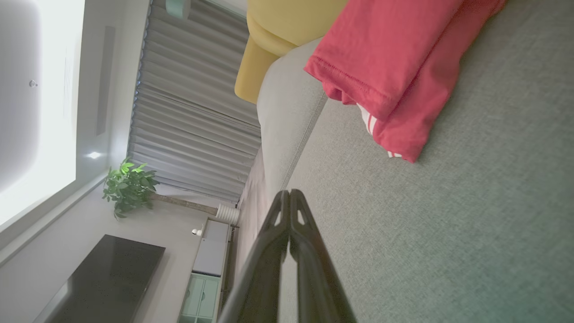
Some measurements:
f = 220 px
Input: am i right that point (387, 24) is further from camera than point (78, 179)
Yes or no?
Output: no
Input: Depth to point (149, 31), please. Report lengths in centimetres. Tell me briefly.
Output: The camera is 299 centimetres from point (149, 31).
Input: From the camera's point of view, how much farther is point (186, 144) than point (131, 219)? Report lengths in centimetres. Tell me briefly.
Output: Depth difference is 70 centimetres.
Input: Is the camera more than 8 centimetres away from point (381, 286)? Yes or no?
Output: yes
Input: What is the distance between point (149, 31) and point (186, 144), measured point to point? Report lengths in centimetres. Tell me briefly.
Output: Estimated: 166 centimetres.
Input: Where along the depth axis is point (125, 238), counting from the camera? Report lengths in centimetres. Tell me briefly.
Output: Approximately 267 centimetres.
